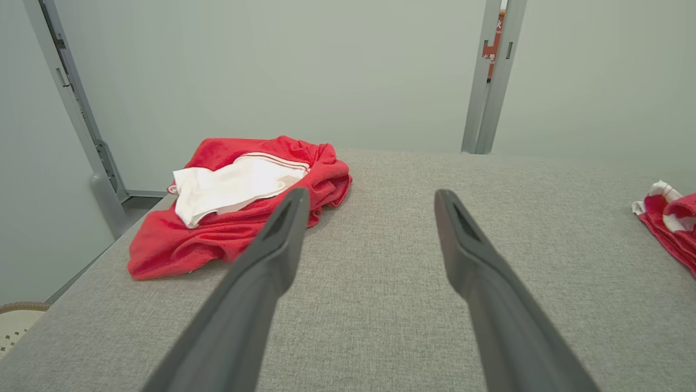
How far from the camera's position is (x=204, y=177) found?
306mm

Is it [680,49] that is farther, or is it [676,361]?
[680,49]

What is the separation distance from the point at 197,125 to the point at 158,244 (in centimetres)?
62.9

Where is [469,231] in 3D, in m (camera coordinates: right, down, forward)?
(0.033, 0.010, 0.086)

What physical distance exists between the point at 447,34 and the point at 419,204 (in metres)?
0.486

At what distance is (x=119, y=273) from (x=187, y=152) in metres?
0.637

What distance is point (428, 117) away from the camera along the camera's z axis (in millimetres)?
748

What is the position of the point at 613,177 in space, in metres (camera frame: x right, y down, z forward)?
(0.358, -0.025, 0.402)

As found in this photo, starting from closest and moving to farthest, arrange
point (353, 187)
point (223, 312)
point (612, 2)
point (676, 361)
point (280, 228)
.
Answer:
point (223, 312) → point (280, 228) → point (676, 361) → point (353, 187) → point (612, 2)

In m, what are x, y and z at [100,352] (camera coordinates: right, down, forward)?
(-0.171, 0.108, 0.223)

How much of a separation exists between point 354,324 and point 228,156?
0.240 metres

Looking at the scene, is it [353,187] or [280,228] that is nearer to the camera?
[280,228]

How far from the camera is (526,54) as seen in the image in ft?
2.142

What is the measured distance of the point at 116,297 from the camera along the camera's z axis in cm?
26.4

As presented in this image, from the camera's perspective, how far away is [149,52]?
2.399ft

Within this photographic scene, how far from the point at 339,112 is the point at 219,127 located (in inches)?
12.38

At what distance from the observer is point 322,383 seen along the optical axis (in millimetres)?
200

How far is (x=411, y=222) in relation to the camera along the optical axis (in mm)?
318

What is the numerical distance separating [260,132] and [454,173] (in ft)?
1.818

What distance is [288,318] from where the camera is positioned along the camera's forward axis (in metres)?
0.235

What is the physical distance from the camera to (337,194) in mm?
343

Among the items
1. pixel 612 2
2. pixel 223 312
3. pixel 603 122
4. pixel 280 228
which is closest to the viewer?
pixel 223 312

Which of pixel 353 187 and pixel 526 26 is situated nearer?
pixel 353 187
